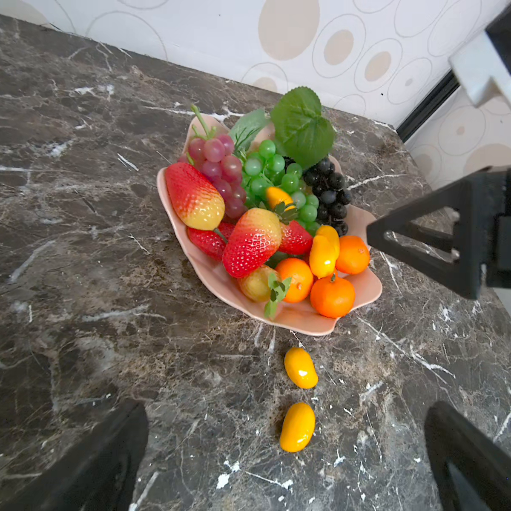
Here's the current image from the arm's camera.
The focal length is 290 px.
Is the pink fruit bowl at (296, 320) left or right of the gripper, and by how much? Answer: Right 12 millimetres.
Along the approach axis only, how far from the fingertips to the pink fruit bowl at (296, 320)? Answer: 144 millimetres.
